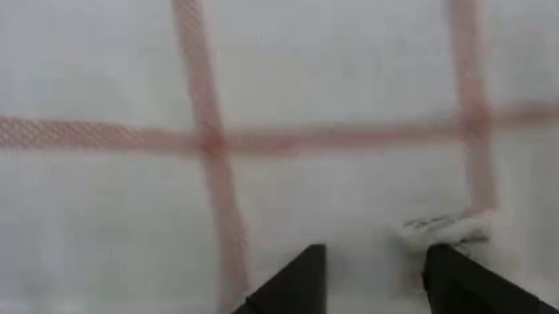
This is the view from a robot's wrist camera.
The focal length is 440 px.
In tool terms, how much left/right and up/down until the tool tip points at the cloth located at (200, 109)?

left 44 millimeters; up 37 millimeters

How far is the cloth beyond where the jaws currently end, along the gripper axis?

10 millimeters

